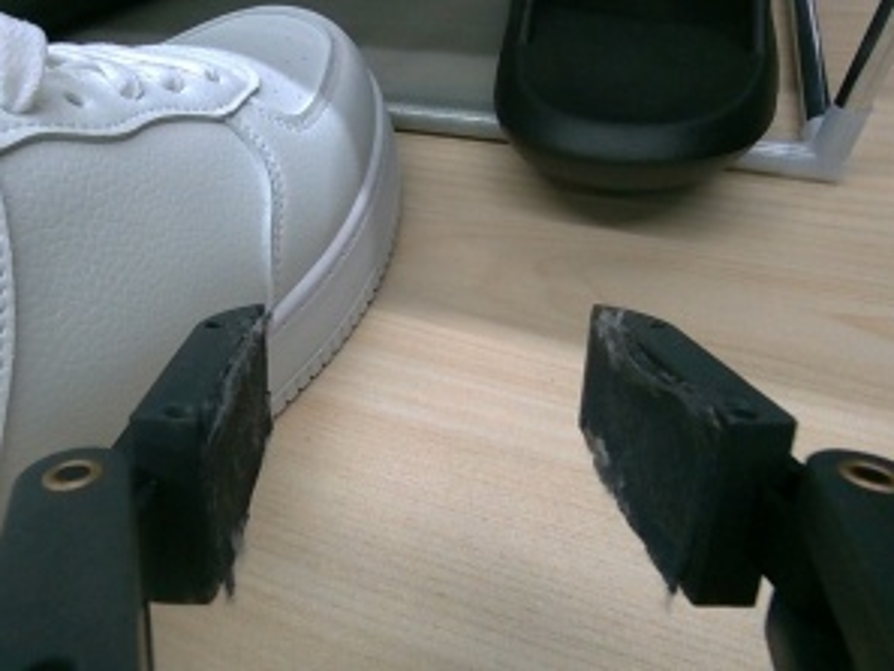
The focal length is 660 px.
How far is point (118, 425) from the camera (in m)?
0.121
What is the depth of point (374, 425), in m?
0.172
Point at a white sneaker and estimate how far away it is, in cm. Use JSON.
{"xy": [40, 197], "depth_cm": 10.9}
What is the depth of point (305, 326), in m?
0.172
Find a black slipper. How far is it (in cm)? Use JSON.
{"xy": [639, 58], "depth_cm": 23.0}
